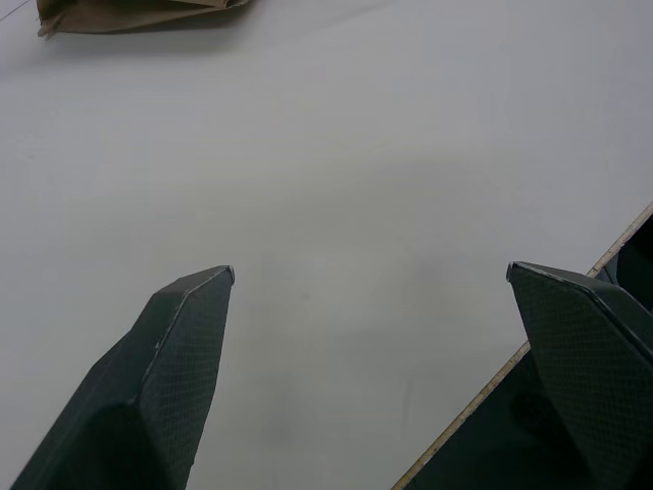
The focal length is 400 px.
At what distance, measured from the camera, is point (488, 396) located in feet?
0.388

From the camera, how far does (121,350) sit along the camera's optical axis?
2.45 inches

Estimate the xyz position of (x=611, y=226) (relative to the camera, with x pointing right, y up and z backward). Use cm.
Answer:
(10.1, 0.8, -14.0)

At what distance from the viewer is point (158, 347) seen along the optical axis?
62 mm

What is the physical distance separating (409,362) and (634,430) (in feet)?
0.221

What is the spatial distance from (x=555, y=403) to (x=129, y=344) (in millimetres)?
82

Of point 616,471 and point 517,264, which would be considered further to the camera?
point 517,264

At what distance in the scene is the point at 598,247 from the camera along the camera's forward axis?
0.138 meters

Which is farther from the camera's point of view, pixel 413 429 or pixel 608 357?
pixel 413 429

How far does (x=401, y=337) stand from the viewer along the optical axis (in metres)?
0.127

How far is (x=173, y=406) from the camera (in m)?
0.064

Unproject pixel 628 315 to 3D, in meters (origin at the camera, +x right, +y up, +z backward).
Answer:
(0.050, -0.011, -0.065)

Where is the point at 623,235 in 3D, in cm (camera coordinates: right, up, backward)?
(10.3, 0.5, -13.6)

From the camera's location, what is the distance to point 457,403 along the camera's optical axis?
11.9cm

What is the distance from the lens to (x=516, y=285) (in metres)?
0.100

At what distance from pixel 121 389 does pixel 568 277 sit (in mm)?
84

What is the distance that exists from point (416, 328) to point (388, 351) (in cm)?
1.2

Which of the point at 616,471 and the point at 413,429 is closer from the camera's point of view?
the point at 616,471

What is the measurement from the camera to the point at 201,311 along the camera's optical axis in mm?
79

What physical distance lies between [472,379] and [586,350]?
0.054 meters

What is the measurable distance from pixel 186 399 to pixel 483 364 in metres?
0.089
